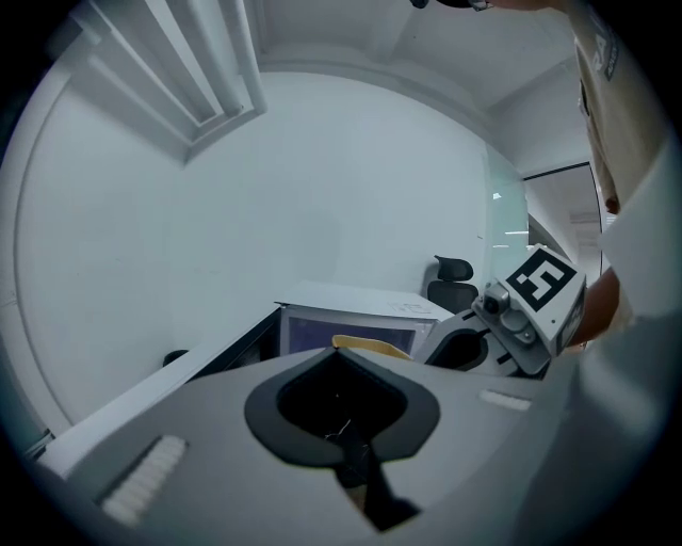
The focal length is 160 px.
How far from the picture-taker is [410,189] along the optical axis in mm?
975

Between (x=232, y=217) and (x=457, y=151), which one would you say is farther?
(x=457, y=151)

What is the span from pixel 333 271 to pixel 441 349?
82.6 cm

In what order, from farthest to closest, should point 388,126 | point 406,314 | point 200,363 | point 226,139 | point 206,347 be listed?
point 388,126
point 226,139
point 406,314
point 206,347
point 200,363

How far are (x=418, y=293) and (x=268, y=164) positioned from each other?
4.249ft

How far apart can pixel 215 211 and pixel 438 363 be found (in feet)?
3.93

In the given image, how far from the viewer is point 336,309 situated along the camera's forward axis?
1.055 ft

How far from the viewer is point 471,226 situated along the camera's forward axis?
1076 mm

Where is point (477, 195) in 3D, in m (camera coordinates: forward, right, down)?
(1.065, 1.192, -0.657)

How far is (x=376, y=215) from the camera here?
959mm

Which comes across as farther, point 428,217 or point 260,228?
point 428,217

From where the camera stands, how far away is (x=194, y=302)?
2.764 feet

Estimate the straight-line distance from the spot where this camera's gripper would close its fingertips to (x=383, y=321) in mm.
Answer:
234

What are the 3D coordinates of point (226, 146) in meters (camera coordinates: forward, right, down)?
(0.771, -0.755, -0.829)

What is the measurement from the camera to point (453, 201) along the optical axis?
3.385 ft

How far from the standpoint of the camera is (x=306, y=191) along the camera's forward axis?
2.905 ft

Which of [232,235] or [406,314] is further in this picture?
[232,235]

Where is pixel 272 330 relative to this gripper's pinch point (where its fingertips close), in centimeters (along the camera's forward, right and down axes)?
(16.7, -13.5, 5.6)

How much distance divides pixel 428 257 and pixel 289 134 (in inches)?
49.14

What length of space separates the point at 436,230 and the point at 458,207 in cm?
32.1

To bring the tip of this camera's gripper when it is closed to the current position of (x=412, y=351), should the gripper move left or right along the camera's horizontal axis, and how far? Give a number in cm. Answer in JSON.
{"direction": "right", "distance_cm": 15.8}

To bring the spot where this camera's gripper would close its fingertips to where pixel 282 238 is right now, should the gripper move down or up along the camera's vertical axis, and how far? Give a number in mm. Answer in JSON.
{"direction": "up", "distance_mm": 245}

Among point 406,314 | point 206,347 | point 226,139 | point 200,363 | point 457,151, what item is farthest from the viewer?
point 457,151

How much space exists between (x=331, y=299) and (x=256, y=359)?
21.7 cm

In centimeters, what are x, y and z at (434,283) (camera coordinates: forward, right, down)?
(87.6, 55.9, 7.1)

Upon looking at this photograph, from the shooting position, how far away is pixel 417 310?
1.192 feet

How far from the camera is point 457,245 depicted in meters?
1.07
